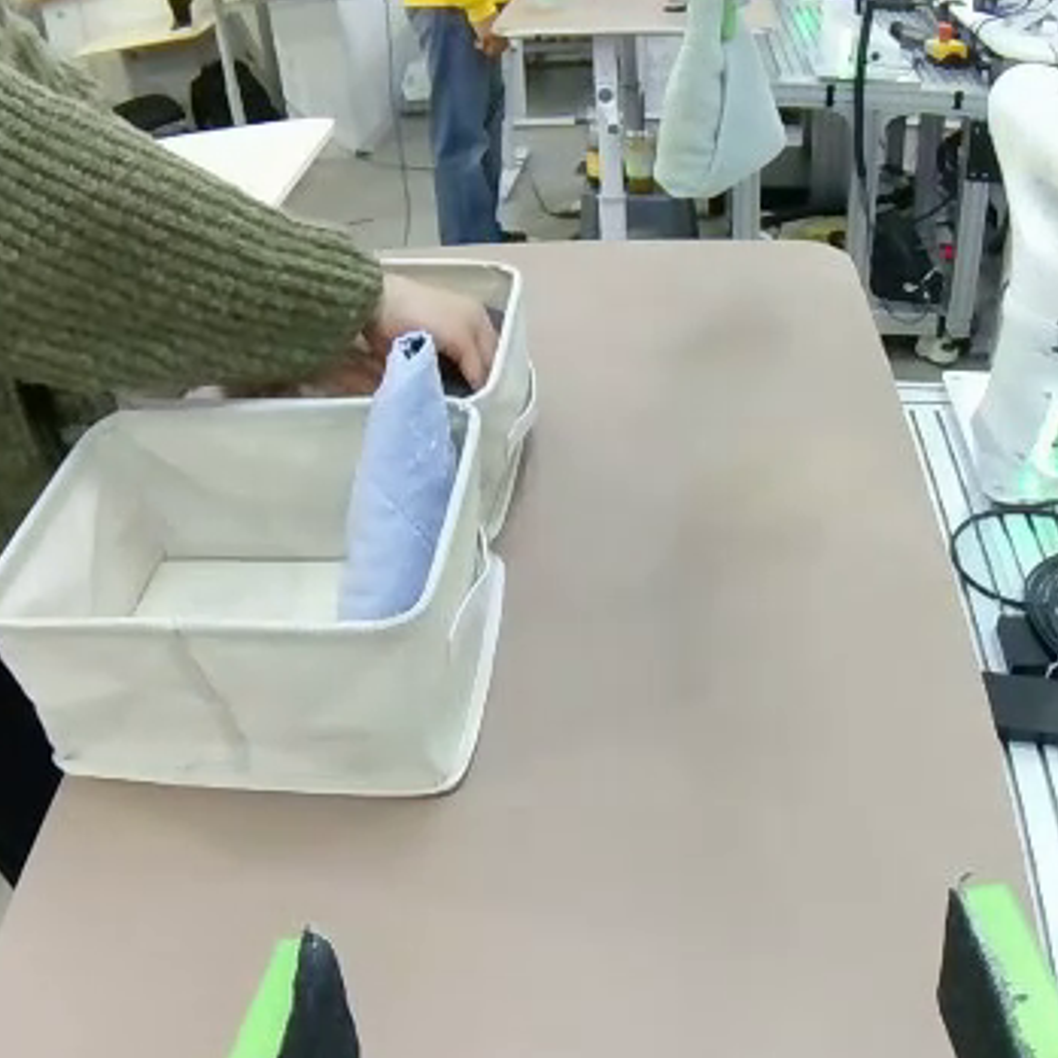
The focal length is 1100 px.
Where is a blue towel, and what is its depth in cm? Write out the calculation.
Pixel: (399, 497)
Endpoints: (356, 471), (451, 490)
Apparent size = √((451 - 356)² + (490 - 471)²) = 97 px
Physical size ≈ 5.9 cm
Distance = focal length · physical size / apparent size = 1100 · 5.9 / 97 = 66.9 cm
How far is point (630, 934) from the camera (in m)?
0.57
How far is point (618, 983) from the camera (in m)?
0.55
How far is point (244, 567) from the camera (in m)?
0.81
